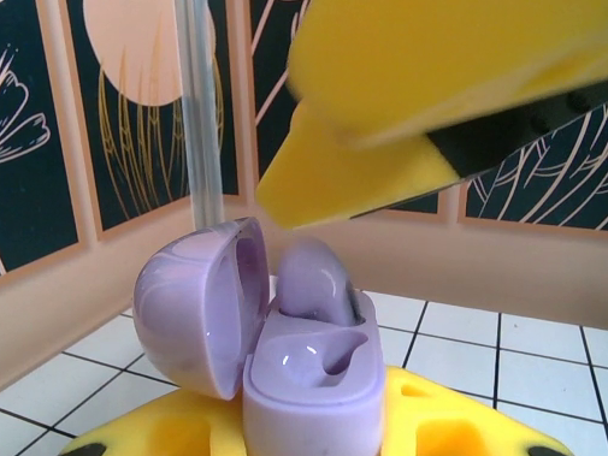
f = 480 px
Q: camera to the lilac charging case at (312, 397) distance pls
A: 0.060 metres
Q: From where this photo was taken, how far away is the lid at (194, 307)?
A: 0.062 metres
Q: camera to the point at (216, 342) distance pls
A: 0.064 metres
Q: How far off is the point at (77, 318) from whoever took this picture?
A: 0.649 metres
